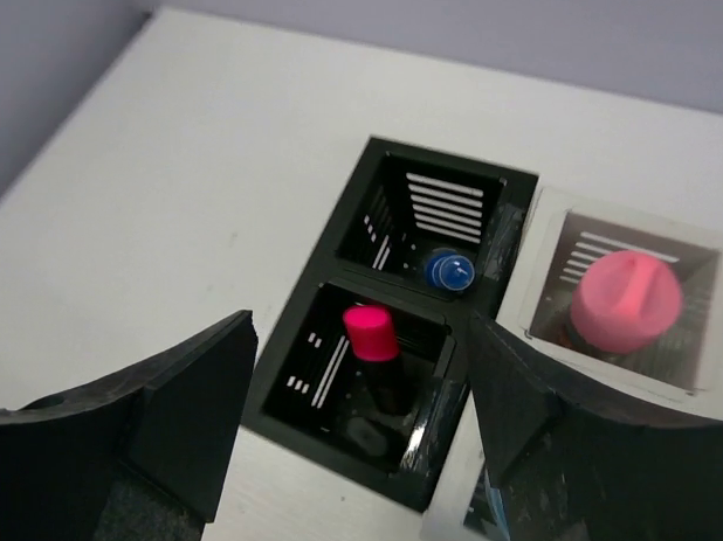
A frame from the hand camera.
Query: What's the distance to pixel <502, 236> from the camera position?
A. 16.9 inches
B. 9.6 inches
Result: B. 9.6 inches
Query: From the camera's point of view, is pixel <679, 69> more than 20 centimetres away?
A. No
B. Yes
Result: B. Yes
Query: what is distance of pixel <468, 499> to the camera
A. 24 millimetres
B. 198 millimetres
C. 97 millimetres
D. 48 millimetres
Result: B. 198 millimetres
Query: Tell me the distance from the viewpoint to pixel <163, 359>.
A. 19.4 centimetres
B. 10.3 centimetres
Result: B. 10.3 centimetres
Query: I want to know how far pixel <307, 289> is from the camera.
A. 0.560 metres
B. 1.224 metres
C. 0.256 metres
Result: C. 0.256 metres
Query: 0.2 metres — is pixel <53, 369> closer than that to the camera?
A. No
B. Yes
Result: A. No
